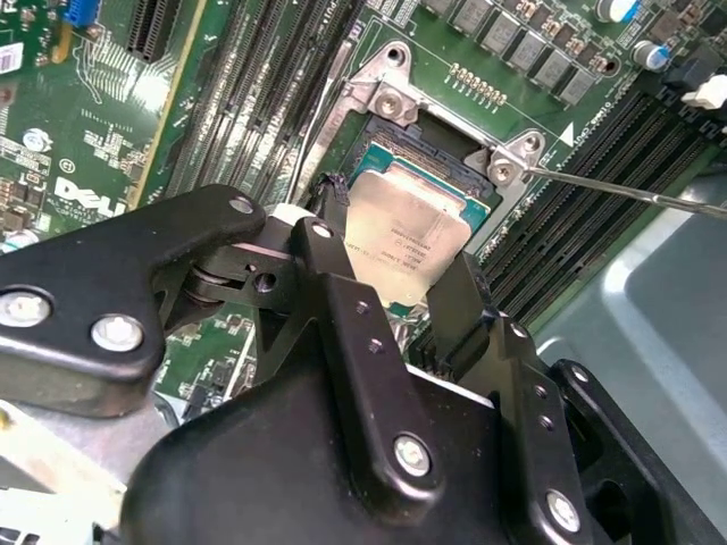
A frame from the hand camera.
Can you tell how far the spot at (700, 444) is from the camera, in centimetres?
Around 13.2 centimetres.
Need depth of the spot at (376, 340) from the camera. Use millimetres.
It's roughly 82 millimetres from the lens.
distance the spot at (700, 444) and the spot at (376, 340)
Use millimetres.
It comes to 117 millimetres.
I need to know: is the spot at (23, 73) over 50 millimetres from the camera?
Yes.
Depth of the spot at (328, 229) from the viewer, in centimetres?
11.7 centimetres.
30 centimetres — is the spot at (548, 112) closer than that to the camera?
Yes.
